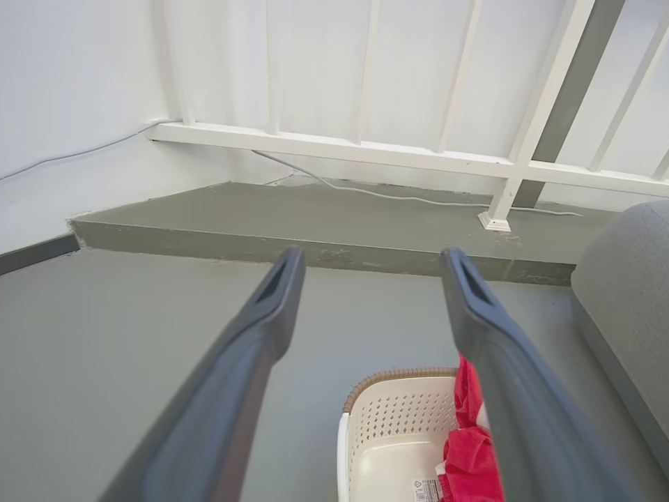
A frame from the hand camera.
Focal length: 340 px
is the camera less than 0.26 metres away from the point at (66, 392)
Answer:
no
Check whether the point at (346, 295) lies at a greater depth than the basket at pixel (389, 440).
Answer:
yes
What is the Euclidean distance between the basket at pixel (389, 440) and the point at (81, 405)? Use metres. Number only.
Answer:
0.475
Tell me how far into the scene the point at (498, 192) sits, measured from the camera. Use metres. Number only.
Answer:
0.853
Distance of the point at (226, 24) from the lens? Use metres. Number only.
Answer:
0.752
